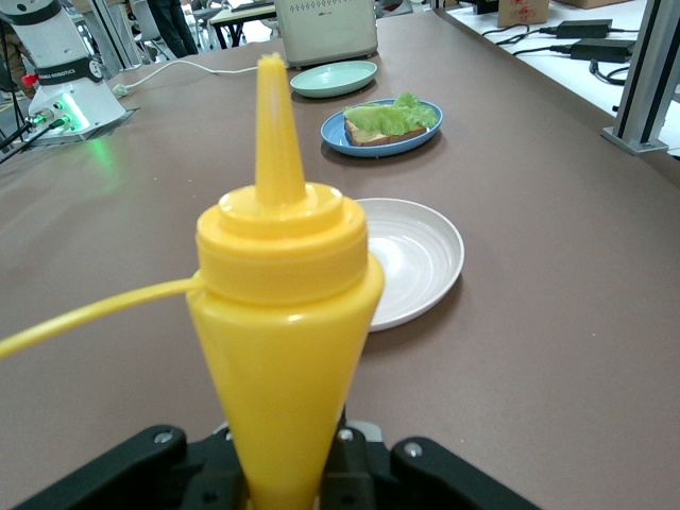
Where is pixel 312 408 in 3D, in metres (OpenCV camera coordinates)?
(-0.007, 0.034, 0.091)

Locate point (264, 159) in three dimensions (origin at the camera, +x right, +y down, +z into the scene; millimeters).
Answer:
(-16, -19, 82)

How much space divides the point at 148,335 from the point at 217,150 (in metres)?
0.44

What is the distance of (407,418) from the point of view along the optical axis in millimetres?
294

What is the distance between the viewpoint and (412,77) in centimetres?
90.4

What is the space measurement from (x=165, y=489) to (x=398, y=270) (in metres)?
0.33

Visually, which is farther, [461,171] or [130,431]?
[461,171]

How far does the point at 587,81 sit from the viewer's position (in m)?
0.74

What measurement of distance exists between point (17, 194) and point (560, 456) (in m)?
0.90

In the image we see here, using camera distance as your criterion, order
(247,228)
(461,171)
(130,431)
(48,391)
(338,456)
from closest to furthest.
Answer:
(247,228) < (338,456) < (130,431) < (48,391) < (461,171)

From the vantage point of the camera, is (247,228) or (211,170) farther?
(211,170)

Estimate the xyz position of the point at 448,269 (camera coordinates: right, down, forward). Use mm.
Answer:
(99, 12, 385)

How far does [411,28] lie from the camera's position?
1280mm

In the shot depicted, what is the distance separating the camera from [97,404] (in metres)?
0.35

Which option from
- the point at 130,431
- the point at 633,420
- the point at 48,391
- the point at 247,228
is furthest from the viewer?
the point at 48,391

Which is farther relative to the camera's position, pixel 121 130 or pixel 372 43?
pixel 372 43

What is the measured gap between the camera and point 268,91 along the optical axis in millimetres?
79

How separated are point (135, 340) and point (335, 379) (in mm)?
373

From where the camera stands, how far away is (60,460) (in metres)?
0.31

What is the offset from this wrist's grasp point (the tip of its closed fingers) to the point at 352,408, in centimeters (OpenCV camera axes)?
(1.8, 5.4, 14.3)

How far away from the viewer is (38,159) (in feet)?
2.85

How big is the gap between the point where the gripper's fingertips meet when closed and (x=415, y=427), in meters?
0.15

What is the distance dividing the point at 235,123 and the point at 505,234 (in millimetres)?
627

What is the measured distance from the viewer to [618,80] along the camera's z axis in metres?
0.70

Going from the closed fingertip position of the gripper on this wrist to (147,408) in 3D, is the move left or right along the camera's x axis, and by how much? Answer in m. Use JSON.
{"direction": "left", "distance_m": 0.150}

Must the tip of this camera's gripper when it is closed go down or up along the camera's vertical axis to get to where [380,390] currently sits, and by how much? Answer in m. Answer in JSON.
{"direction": "down", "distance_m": 0.043}

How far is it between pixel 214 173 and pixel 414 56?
645mm
